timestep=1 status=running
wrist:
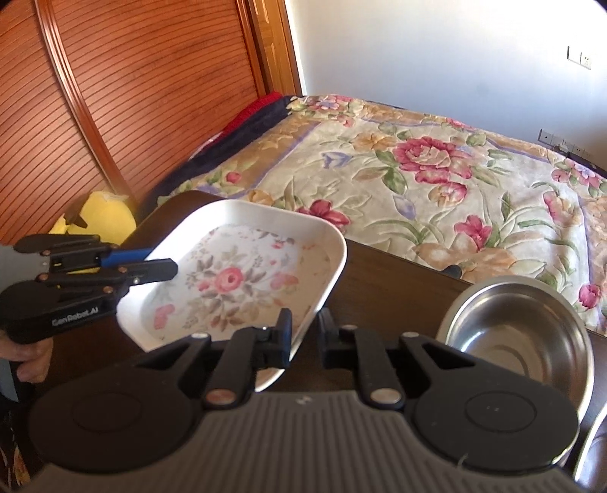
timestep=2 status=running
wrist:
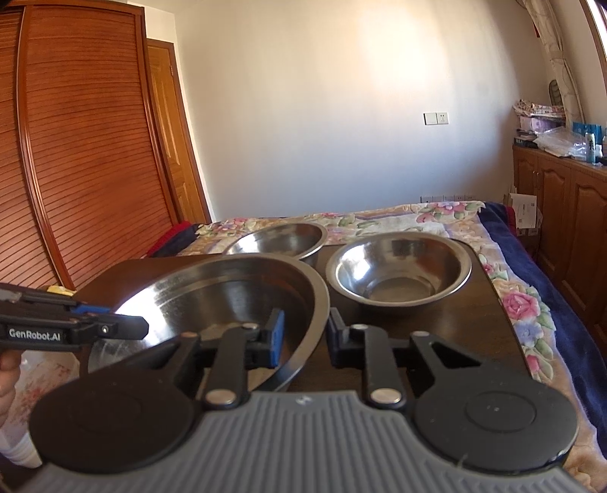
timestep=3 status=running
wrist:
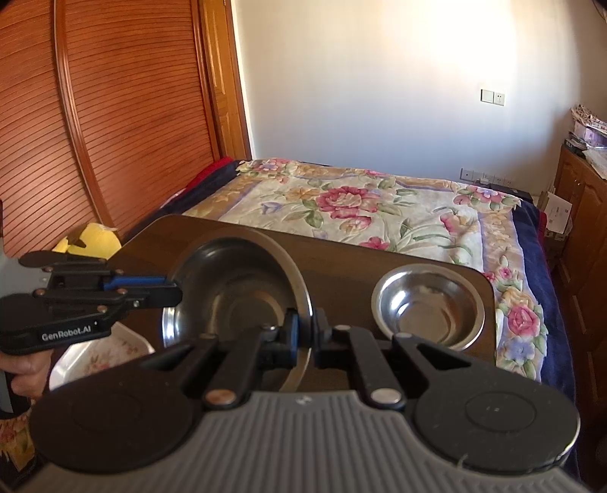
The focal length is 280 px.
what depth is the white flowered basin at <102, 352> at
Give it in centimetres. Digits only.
27.6
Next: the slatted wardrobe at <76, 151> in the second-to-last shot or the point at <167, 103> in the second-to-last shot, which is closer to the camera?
slatted wardrobe at <76, 151> in the second-to-last shot
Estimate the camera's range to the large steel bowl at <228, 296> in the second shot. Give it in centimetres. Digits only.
19.0
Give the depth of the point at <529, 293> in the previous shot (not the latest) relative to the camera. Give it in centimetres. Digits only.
52.1
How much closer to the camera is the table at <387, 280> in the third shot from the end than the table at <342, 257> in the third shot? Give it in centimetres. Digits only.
18.4
